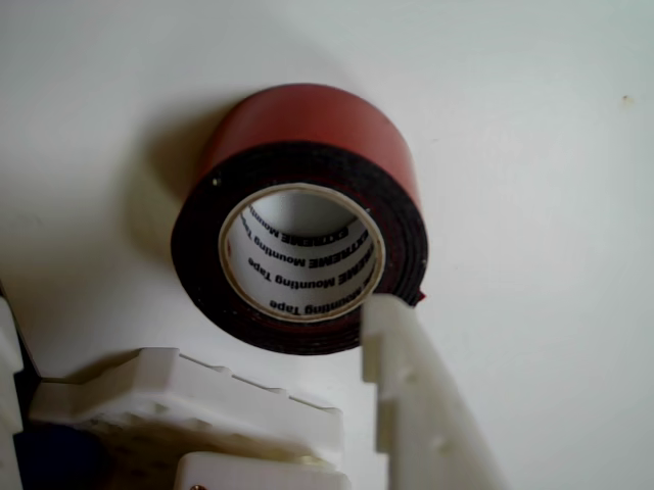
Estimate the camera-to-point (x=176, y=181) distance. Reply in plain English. Point (x=176, y=181) is at a depth of 12.4 cm.
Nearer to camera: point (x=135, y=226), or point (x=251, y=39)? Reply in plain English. Of point (x=135, y=226) and point (x=251, y=39), nearest the camera position is point (x=251, y=39).
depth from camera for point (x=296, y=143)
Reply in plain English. Along the camera's viewing axis, point (x=296, y=143) is 8.2 cm out.
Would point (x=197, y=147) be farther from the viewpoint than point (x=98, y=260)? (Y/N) N
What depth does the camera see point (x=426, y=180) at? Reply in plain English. From the viewpoint of this photo, point (x=426, y=180) is 12.2 cm away.
